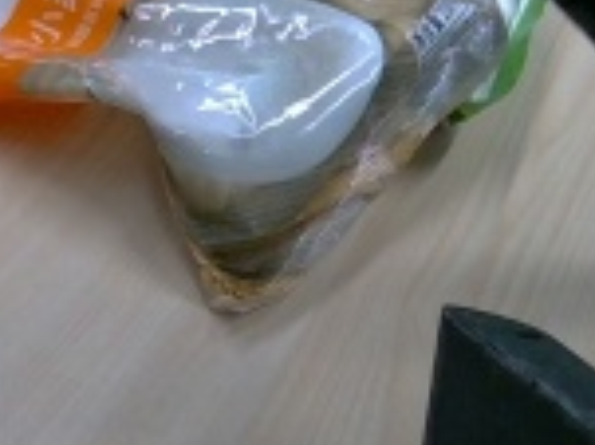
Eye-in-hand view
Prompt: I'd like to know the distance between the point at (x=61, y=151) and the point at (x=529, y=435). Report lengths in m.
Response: 0.215 m

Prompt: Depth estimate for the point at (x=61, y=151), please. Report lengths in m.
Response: 0.273 m

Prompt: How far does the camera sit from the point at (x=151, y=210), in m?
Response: 0.261 m

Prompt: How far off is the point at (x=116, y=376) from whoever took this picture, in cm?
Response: 21.3 cm

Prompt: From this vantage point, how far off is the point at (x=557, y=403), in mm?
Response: 85 mm

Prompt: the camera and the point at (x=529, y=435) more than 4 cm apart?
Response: Yep

